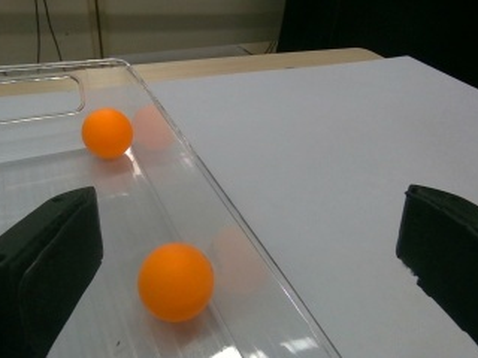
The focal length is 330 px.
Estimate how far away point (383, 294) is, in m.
0.215
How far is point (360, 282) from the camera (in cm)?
22.0
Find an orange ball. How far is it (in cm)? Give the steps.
Position in the image: (175, 279)
Edge pixels: (175, 243), (175, 321)
Size in pixels = 321 - 243 = 78 px
Physical size ≈ 3.9 cm
Depth = focal length × physical size / size in pixels = 330 × 3.9 / 78 = 16.5 cm
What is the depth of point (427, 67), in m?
0.573
